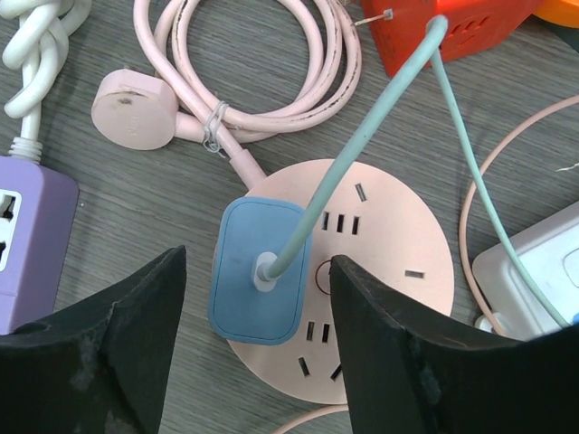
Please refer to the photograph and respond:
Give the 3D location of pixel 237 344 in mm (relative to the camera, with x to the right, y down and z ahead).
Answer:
(-21, 51, 156)

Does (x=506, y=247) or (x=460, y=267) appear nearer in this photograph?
(x=506, y=247)

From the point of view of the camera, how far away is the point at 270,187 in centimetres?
16.5

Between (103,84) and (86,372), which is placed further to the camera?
(103,84)

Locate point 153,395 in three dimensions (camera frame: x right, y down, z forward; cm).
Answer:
(-3.8, 5.0, 10.6)

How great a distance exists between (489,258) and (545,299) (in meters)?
0.03

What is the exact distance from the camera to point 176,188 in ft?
0.63

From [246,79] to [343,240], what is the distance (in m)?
0.10

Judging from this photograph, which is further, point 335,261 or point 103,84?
point 103,84

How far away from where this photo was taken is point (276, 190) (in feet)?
0.54

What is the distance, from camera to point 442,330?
0.259ft

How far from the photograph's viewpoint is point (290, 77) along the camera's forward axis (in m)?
0.20

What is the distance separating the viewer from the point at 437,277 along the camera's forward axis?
6.51 inches

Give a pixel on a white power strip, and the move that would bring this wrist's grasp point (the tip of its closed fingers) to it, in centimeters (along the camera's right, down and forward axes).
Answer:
[575, 262], offset (13.1, 0.2, 1.9)

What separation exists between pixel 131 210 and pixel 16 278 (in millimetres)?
57

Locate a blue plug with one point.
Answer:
[259,316]

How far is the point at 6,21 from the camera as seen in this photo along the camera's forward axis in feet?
0.64

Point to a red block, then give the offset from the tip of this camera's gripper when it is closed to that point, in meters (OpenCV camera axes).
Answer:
(458,28), offset (0.084, -0.097, 0.021)

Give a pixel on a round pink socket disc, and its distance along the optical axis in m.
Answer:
[390, 240], 0.166 m

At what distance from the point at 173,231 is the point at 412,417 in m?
0.15

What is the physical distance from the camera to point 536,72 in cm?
21.1
